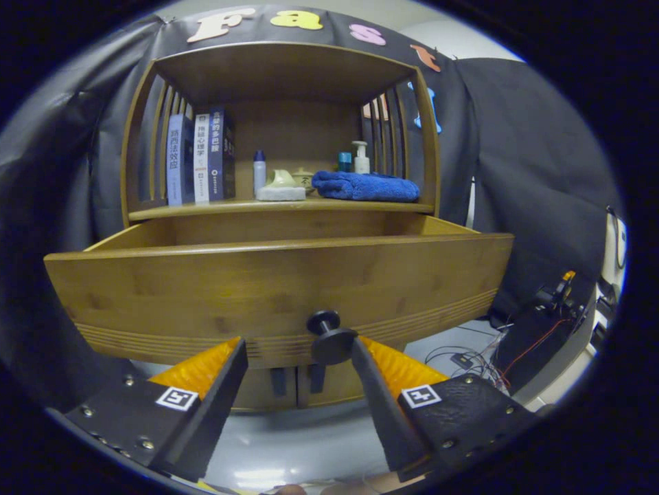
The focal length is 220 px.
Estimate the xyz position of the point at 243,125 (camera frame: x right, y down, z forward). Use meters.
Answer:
(-0.249, -0.437, 0.559)

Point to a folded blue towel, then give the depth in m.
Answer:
[366,185], 0.371 m

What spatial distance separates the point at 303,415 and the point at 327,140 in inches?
37.36

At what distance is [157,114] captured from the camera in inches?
10.80

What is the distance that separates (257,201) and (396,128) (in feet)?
1.37

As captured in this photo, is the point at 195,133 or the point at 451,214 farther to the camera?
the point at 451,214

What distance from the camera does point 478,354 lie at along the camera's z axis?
762 mm

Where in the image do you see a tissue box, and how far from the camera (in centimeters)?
(281, 189), 33.8 centimeters

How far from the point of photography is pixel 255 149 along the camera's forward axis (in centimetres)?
59.4

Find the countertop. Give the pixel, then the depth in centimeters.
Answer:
[180, 210], 28.5 centimeters

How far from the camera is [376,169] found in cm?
60.2

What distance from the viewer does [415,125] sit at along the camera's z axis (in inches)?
29.99

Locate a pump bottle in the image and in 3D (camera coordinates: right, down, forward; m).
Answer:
(362, 158), at (0.100, -0.293, 0.599)

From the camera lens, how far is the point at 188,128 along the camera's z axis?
0.39 metres

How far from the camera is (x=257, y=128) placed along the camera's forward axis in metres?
0.58

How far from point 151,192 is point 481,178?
1412 mm

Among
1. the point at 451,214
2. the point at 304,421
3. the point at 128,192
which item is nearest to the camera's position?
the point at 128,192

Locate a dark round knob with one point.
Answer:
(331, 338)

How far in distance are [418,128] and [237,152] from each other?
2.373 feet

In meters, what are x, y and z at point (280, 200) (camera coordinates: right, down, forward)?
(-0.076, -0.085, 0.341)

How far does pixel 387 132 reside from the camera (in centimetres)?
53.6

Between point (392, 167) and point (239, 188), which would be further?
point (239, 188)

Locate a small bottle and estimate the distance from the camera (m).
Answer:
(259, 172), 0.524 m
